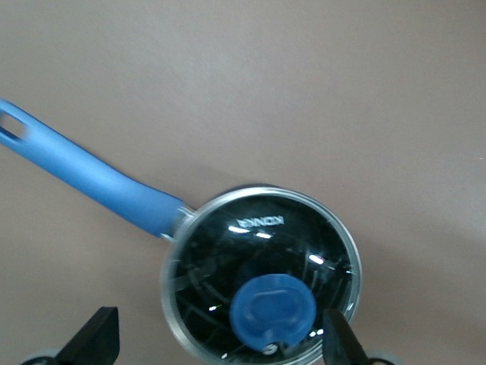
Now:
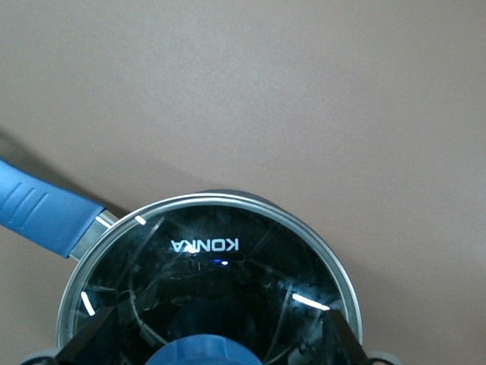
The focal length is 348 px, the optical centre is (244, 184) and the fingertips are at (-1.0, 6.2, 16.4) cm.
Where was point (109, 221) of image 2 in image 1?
[185, 209]
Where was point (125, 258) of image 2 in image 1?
[206, 234]
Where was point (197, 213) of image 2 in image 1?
[254, 200]
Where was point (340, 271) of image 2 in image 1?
[348, 236]
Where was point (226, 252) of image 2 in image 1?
[275, 225]
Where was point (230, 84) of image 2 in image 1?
[255, 105]
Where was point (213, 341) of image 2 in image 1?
[278, 274]
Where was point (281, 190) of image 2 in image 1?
[296, 181]
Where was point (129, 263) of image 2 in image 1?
[209, 236]
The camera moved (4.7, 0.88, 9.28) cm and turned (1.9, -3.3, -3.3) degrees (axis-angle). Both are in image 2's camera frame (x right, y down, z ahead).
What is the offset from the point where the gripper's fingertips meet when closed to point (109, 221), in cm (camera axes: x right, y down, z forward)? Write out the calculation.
Same point in image 1: (185, 209)
Lens distortion: small
Corrected for the turn = (185, 209) rotated by (-1.9, 3.3, 3.3) degrees = (204, 218)
Shift in x = 204 − 109 = 95 px
Pixels from centre = 204 − 244 = -40 px
Depth = (focal length × move right − pixels from centre × move ahead) / shift = (348 × 4.7 − (-40) × 9.28) / 95 = (1635.6 − (-371.2)) / 95 = 2006.8 / 95 = 21.1 cm
Right of the camera = (x − centre x) × depth / focal length = (109 − 244) × 21.1 / 348 = -8.2 cm
Down from the camera = (y − centre y) × depth / focal length = (221 − 184) × 21.1 / 348 = 2.2 cm
Offset = (right, down, depth) − fingertips = (-8.2, 2.2, 21.1) − (-1.0, 6.2, 16.4) = (-7.2, -4.0, 4.7) cm
Between the fingers? no
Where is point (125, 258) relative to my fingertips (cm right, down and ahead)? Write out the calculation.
Same point in image 1: (206, 234)
Lens distortion: small
Corrected for the turn = (206, 234) rotated by (-1.9, 3.3, 3.3) degrees = (223, 244)
Shift in x = 223 − 125 = 98 px
Pixels from centre = 223 − 244 = -21 px
Depth = (focal length × move right − pixels from centre × move ahead) / shift = (348 × 4.7 − (-21) × 9.28) / 98 = (1635.6 − (-194.88)) / 98 = 1830.48 / 98 = 18.7 cm
Right of the camera = (x − centre x) × depth / focal length = (125 − 244) × 18.7 / 348 = -6.4 cm
Down from the camera = (y − centre y) × depth / focal length = (258 − 184) × 18.7 / 348 = 4.0 cm
Offset = (right, down, depth) − fingertips = (-6.4, 4.0, 18.7) − (-1.0, 6.2, 16.4) = (-5.4, -2.2, 2.3) cm
Between the fingers? no
